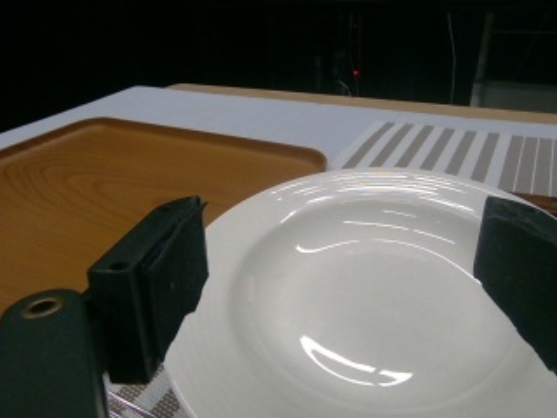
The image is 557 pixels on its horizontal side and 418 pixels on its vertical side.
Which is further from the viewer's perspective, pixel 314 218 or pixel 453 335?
pixel 314 218

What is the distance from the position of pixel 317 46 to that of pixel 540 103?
1.00 metres

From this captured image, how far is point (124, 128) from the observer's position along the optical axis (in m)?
0.51

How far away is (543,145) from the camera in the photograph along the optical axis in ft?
1.14

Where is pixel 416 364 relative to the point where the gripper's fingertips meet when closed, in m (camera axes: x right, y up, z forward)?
(0.046, -0.067, 0.061)

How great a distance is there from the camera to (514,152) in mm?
340

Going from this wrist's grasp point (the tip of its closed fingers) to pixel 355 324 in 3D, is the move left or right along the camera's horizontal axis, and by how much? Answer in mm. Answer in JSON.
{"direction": "right", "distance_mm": 22}

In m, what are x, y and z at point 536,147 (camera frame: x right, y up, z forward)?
(0.250, 0.060, 0.344)

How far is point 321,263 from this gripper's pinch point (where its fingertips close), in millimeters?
126

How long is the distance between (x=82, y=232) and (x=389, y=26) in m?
1.71

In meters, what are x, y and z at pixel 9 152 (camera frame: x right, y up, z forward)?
(-0.314, 0.066, 0.470)

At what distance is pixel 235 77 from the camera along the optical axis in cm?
145.2

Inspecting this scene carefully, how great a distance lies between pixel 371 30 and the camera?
1.71m

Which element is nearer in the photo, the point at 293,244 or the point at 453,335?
the point at 453,335

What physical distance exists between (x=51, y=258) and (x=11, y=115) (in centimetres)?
84.9

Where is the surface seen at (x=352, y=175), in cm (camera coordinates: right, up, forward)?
(5.4, 2.4, 27.0)

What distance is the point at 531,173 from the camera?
0.30 metres

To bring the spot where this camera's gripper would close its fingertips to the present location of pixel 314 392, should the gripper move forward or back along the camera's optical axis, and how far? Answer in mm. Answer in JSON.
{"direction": "forward", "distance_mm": 54}

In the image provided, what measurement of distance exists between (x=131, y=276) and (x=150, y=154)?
1.275ft

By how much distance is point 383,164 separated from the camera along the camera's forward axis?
35.2cm

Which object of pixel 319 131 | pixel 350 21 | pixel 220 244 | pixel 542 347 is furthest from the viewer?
pixel 350 21

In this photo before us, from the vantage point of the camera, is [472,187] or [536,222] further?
[472,187]

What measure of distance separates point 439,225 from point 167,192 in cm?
23.3

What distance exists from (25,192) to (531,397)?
42.9cm

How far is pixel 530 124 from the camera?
1.276ft

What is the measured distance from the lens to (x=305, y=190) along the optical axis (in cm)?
26.4

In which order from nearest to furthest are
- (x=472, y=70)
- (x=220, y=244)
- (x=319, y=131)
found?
(x=220, y=244) → (x=319, y=131) → (x=472, y=70)
